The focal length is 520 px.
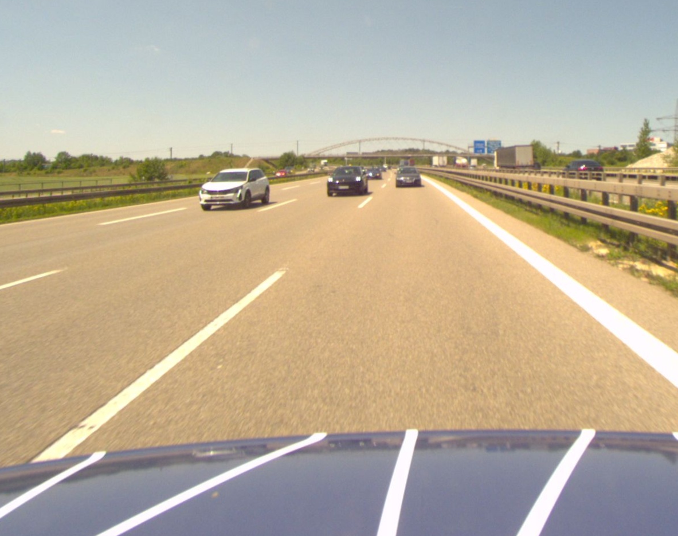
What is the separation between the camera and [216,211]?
71.8 feet

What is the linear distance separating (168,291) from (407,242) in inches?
204

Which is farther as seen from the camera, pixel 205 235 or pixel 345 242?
pixel 205 235

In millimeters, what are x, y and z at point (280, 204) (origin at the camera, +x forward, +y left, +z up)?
(23786, 2472, 2859)

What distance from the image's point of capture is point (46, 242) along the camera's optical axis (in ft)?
47.0

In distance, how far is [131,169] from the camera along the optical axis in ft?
236

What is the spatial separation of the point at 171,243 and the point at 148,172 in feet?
203

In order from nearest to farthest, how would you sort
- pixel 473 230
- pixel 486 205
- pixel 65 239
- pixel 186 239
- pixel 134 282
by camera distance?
pixel 134 282, pixel 473 230, pixel 186 239, pixel 65 239, pixel 486 205

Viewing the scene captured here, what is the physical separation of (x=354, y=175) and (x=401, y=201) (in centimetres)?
586

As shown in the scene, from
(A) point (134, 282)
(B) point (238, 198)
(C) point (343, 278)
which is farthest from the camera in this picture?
(B) point (238, 198)

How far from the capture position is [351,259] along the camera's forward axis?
9.50 meters

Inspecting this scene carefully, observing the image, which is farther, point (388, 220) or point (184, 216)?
point (184, 216)

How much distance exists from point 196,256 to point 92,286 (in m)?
2.48

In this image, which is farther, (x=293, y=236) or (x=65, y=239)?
(x=65, y=239)

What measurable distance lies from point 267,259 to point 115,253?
152 inches

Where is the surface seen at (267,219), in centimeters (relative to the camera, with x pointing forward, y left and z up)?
(1766, 222, 163)

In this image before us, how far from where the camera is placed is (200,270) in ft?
31.1

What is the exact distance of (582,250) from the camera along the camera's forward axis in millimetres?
9303

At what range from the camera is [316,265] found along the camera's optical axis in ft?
30.3

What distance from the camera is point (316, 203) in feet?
78.0

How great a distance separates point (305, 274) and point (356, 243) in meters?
3.18

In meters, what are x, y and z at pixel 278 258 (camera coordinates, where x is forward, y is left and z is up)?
(10.21, 1.06, 0.23)

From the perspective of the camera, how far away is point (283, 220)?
55.8 feet
